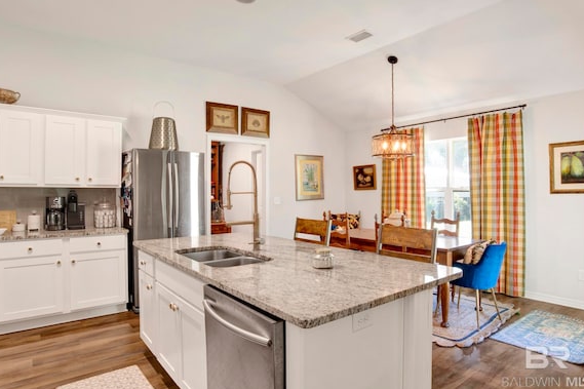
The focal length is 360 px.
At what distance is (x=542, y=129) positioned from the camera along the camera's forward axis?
4182mm

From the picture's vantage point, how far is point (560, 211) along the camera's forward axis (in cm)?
405

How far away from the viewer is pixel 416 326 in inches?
61.0

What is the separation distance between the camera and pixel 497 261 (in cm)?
321

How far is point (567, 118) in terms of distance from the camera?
399 cm

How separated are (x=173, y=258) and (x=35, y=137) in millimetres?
2430

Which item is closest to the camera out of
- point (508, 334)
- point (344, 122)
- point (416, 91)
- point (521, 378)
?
point (521, 378)

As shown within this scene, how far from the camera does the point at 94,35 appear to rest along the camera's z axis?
393 centimetres

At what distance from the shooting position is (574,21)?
3.16 m

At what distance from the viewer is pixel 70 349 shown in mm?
3017

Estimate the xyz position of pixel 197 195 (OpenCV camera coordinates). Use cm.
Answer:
(-112, 1, 432)

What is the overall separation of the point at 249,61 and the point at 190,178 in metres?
1.72

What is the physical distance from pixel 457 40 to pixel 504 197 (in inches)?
78.2

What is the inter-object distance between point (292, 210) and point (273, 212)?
364 mm

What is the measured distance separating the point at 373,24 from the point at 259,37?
4.01 ft

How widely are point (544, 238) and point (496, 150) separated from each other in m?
1.19

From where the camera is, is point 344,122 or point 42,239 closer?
point 42,239

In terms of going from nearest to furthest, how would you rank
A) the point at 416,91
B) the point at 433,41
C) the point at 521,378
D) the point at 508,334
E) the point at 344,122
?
the point at 521,378
the point at 508,334
the point at 433,41
the point at 416,91
the point at 344,122

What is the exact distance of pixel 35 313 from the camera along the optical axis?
3407mm

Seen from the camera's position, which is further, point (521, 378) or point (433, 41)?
point (433, 41)

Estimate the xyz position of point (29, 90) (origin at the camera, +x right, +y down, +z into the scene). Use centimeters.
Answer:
(-273, -108, 381)

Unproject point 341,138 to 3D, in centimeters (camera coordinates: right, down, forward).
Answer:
(90, -103, 658)
